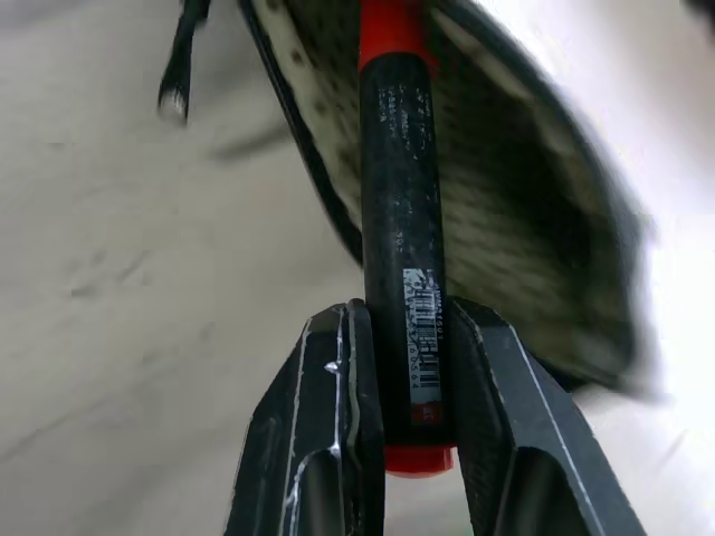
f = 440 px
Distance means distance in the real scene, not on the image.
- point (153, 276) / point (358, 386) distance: 111 mm
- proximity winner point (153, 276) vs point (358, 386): point (358, 386)
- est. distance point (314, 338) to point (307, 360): 5 mm
